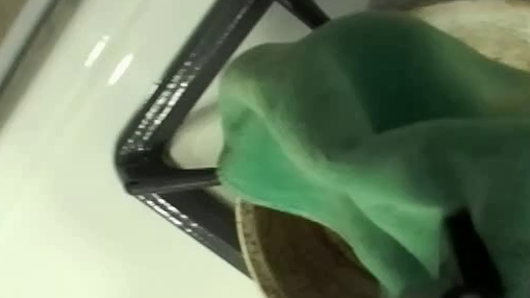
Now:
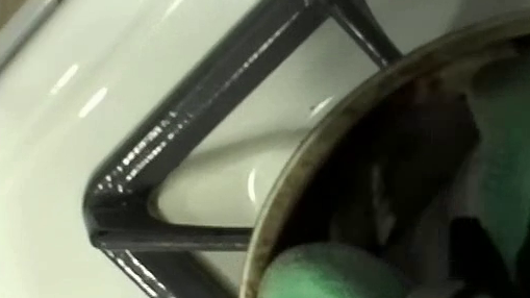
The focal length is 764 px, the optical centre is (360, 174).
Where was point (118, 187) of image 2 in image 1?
[138, 146]
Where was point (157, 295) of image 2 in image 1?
[182, 223]
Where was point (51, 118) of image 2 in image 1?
[78, 101]
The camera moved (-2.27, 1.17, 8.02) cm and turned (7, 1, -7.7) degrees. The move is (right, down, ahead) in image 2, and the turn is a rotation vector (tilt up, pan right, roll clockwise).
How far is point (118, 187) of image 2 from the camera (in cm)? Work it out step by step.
In image 1: (138, 146)
Lens distortion: small
With the camera's turn undone = (138, 146) rotated by (-7, -1, 7.7) degrees = (123, 209)
Disparity in y = 209 − 187 = 22 px
Pixels from centre = 209 − 174 = 35 px
Depth = (focal length × move down − pixels from centre × move ahead) / disparity = (764 × 1.17 − 35 × 8.02) / 22 = (893.88 − 280.7) / 22 = 613.18 / 22 = 27.9 cm
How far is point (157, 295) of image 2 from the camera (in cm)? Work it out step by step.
In image 1: (182, 223)
Lens distortion: small
With the camera's turn undone = (182, 223) rotated by (-7, -1, 7.7) degrees = (154, 292)
Disparity in x = 154 − 157 = -3 px, too small to triangulate
Depth by eye ≈ 28.1 cm
